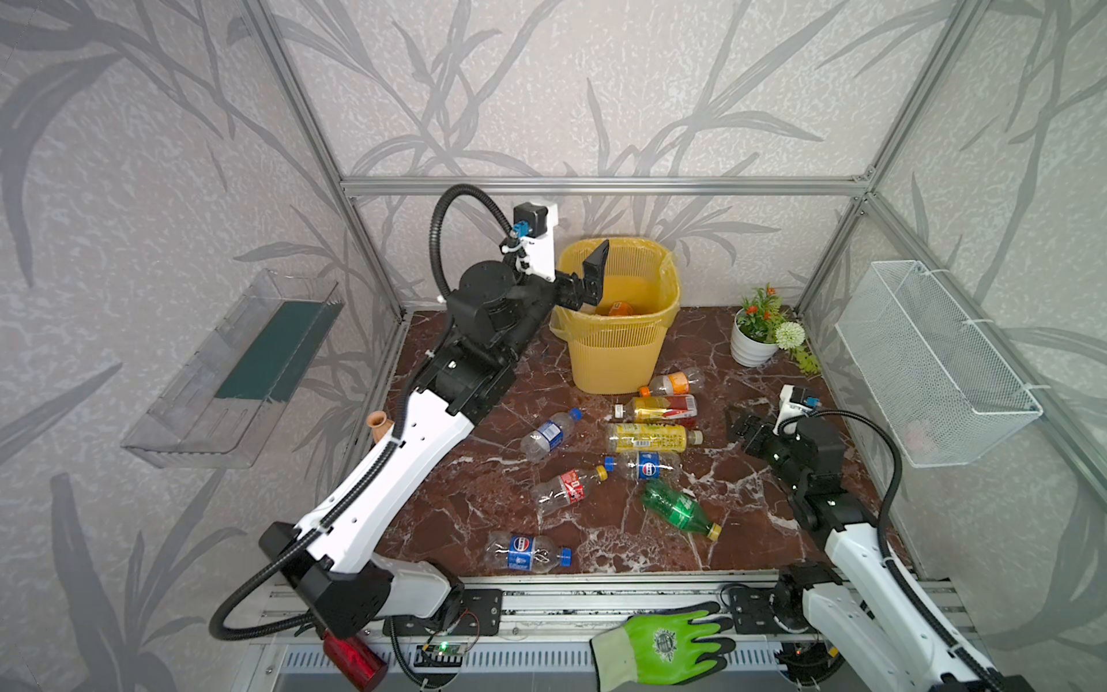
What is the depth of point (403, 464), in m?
0.421
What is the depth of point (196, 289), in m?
0.625
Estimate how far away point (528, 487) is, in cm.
90.1
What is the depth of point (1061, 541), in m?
0.606
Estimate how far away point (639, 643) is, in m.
0.707
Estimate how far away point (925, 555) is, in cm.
84.5
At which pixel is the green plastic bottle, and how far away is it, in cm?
(681, 509), 81.1 cm
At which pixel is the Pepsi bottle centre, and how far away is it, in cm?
(638, 465), 87.3 cm
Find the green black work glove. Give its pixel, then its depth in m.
(673, 647), 0.704 m
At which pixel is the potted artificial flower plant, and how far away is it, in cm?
(764, 325), 100.0 cm
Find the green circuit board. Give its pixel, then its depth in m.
(449, 651), 0.716 m
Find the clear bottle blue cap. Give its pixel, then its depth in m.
(548, 436), 0.916 m
